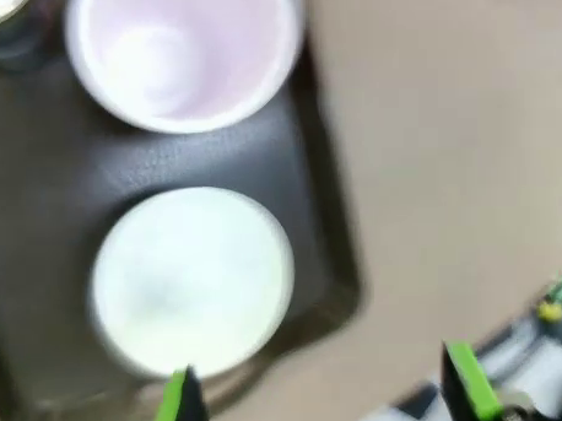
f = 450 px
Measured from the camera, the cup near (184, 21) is 261 mm away.
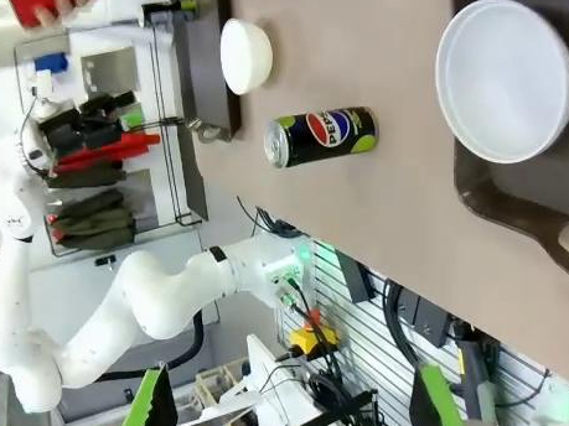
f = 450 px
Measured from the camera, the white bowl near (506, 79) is 315 mm away.
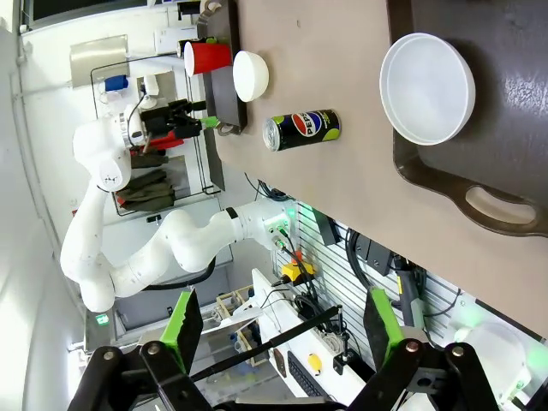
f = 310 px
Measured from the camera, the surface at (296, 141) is 454 mm away.
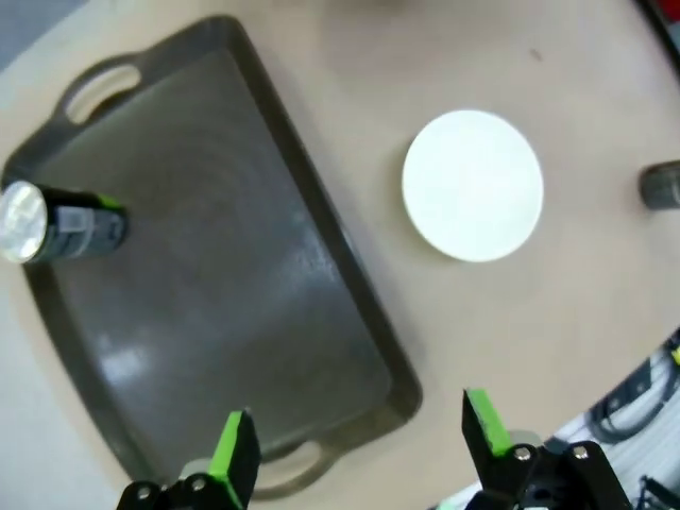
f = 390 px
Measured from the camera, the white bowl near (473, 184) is 267 mm away.
